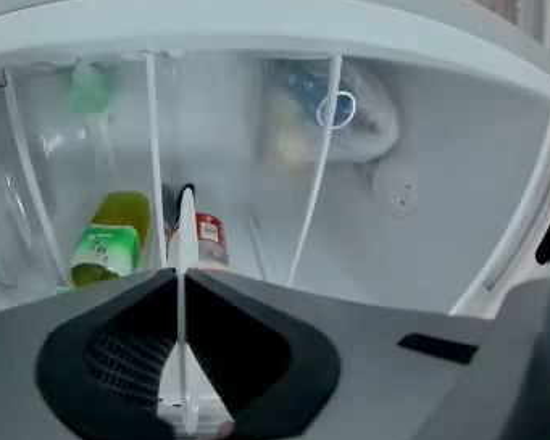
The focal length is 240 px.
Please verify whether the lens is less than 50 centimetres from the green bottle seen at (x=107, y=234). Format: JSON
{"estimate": true}

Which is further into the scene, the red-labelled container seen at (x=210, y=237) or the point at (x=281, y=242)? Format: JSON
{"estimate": "point at (x=281, y=242)"}

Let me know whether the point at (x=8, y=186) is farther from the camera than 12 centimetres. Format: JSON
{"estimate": true}

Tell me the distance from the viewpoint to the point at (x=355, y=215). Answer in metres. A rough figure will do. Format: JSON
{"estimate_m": 0.57}

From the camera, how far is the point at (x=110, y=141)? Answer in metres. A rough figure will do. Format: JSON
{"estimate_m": 0.45}

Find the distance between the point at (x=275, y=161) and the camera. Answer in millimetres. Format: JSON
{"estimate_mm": 515}

